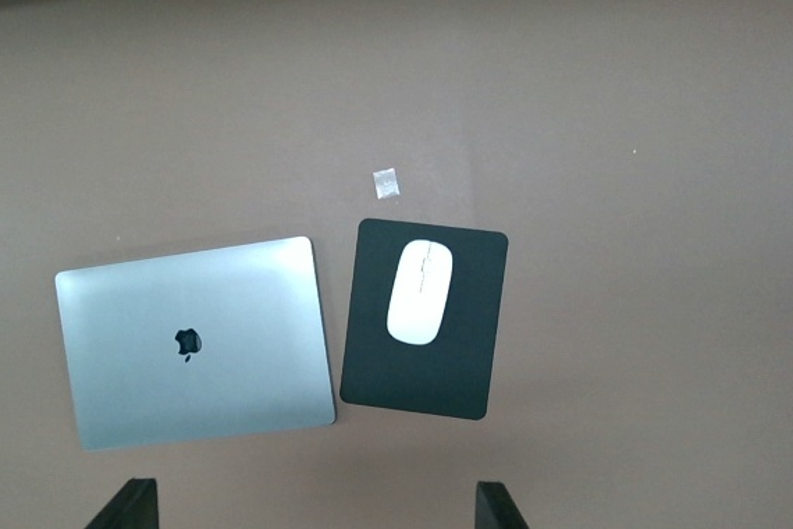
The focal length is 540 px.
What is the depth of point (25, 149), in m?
0.617
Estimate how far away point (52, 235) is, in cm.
62.1
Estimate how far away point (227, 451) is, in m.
0.618
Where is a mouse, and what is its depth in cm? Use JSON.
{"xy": [418, 291], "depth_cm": 58.7}
